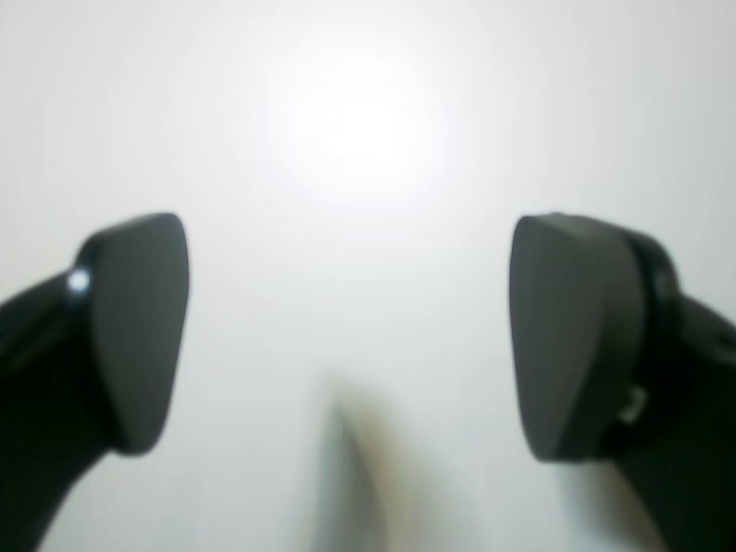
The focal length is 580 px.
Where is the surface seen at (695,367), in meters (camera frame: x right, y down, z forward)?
(0.040, 0.011, 0.071)

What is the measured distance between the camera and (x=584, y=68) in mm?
175

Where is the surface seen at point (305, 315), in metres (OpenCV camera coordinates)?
(-0.022, 0.014, 0.197)

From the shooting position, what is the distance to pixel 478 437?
0.175 metres

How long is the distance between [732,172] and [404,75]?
10.1 cm

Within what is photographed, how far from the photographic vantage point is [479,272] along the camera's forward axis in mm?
179

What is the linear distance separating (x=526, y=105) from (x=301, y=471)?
5.47 inches

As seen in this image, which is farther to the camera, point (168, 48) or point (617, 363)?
point (168, 48)

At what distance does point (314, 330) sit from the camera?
19.6cm

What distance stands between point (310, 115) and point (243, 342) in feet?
0.273

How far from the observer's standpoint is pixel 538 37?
0.590ft

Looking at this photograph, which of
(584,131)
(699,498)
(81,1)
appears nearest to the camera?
(699,498)

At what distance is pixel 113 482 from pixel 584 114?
0.209m

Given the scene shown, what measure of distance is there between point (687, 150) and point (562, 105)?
37 mm

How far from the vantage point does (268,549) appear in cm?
19.4

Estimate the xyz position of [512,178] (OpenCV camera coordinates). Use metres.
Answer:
(0.044, -0.030, 0.178)

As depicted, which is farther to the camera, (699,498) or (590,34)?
(590,34)

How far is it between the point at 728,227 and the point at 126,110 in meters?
0.212

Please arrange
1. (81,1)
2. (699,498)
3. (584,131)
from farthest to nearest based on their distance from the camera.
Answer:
(81,1), (584,131), (699,498)

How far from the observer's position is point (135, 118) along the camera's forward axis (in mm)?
225

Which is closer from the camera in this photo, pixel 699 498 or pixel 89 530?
pixel 699 498

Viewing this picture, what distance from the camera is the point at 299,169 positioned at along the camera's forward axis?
0.663 ft

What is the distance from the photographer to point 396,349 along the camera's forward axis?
18.6 centimetres
